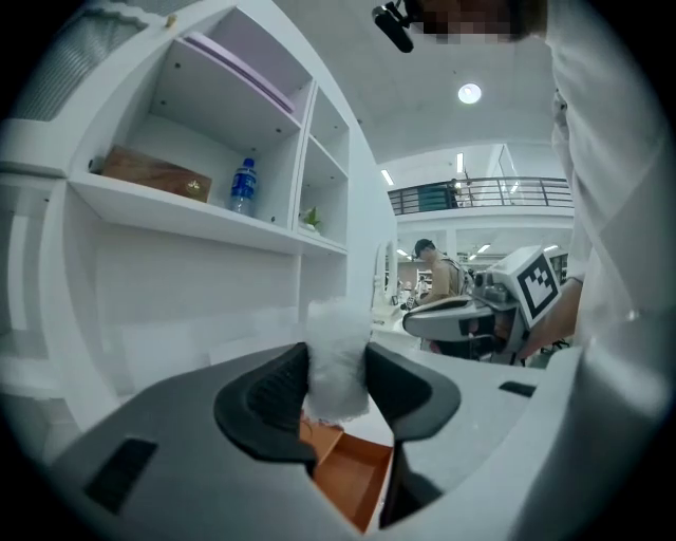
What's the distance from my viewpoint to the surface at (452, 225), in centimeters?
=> 342.7
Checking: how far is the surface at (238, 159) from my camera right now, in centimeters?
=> 42.6
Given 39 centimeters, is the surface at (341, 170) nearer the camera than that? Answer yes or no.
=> No
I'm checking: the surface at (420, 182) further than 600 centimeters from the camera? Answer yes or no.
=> No
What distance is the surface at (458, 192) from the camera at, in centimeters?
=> 349.4
